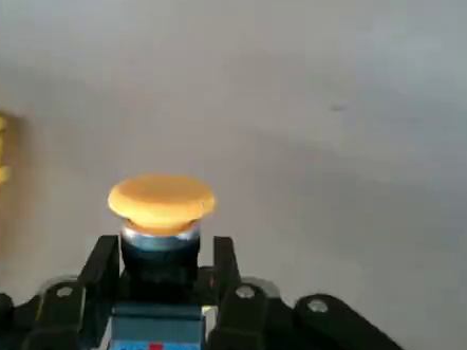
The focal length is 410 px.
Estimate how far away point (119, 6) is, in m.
0.311
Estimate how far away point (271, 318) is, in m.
0.103
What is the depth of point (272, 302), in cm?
11.1
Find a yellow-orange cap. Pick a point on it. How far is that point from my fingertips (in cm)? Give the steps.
Where the fingertips would meet: pixel (167, 256), depth ≈ 15.6 cm
Yellow-orange cap: pixel (160, 202), depth ≈ 13.2 cm
Ahead = object depth - fingertip depth = 13.2 - 15.6 = -2.4 cm
Right of the fingertips ≈ -0.1 cm
Down from the fingertips ≈ -2.5 cm
Straight-line distance = √(ahead² + right² + down²) = √((-2.4)² + (-0.1)² + (-2.5)²) = 3.5 cm
